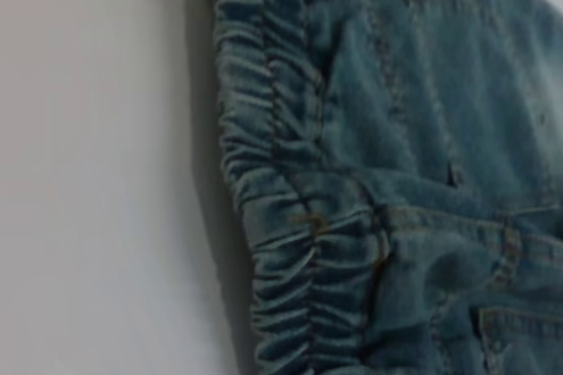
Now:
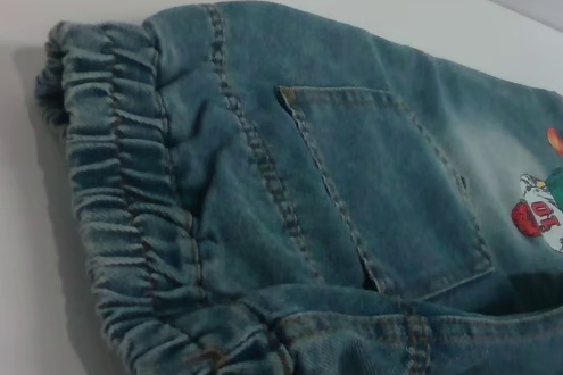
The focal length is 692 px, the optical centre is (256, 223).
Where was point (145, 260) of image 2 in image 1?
[272, 106]
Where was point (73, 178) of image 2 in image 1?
[220, 7]
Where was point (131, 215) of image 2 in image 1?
[266, 58]
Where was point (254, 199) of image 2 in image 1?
[370, 76]
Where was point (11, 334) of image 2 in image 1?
[145, 143]
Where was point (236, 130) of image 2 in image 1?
[359, 5]
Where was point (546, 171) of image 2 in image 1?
out of view
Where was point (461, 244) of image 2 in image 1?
[532, 176]
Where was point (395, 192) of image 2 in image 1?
[484, 110]
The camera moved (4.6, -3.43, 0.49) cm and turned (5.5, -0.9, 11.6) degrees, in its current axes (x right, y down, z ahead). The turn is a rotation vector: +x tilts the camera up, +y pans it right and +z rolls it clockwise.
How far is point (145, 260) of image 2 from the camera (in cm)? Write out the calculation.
Match in image 1: (272, 106)
Lens distortion: small
Corrected for the turn = (272, 106) rotated by (-5.5, 0.9, -11.6) degrees = (266, 171)
Parallax in x = 266 − 145 = 121 px
Pixels from centre = 266 − 256 = 10 px
Depth = (focal length × move right − pixels from centre × move ahead) ÷ parallax = (692 × 4.6 − 10 × 0.49) ÷ 121 = (3183.2 − 4.9) ÷ 121 = 3178.3 ÷ 121 = 26.3 cm
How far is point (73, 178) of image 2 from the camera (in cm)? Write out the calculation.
Match in image 1: (220, 7)
Lens distortion: small
Corrected for the turn = (220, 7) rotated by (-5.5, 0.9, -11.6) degrees = (197, 88)
Parallax in x = 197 − 73 = 124 px
Pixels from centre = 197 − 256 = -59 px
Depth = (focal length × move right − pixels from centre × move ahead) ÷ parallax = (692 × 4.6 − (-59) × 0.49) ÷ 124 = (3183.2 − (-28.91)) ÷ 124 = 3212.11 ÷ 124 = 25.9 cm
